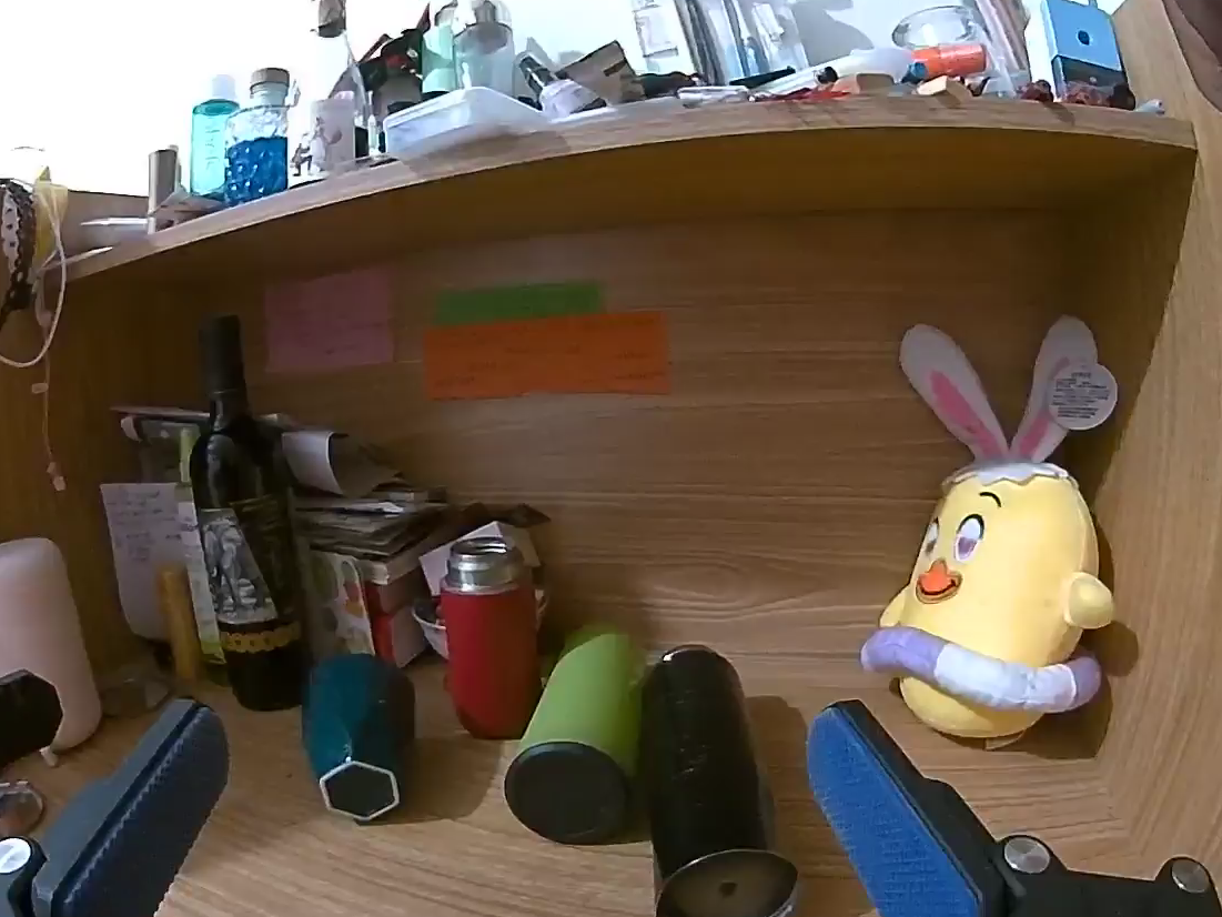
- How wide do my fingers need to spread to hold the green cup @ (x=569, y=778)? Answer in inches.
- Looks like 2.3 inches.
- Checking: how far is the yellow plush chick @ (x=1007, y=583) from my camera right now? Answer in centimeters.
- Roughly 31.5 centimeters.
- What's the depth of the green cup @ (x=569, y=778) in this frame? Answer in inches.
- 12.7 inches.
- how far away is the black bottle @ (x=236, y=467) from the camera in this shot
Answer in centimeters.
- About 45.4 centimeters.
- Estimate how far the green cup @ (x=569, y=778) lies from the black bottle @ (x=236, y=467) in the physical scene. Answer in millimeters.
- roughly 307 millimeters
